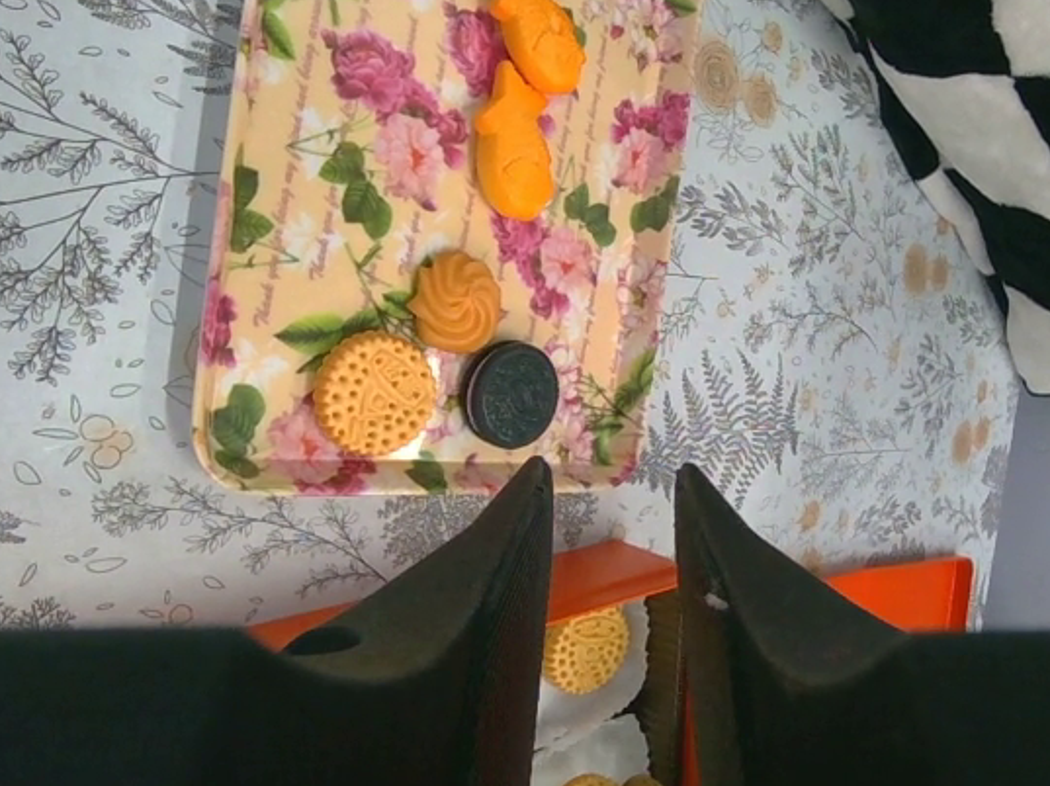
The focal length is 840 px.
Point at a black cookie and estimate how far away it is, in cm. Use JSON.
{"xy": [511, 386], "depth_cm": 36.1}
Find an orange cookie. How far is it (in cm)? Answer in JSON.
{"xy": [372, 386], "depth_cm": 31.6}
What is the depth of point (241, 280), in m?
0.291
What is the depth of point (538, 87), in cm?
35.4
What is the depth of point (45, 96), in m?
0.248
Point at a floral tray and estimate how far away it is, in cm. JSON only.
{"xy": [372, 43], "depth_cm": 31.4}
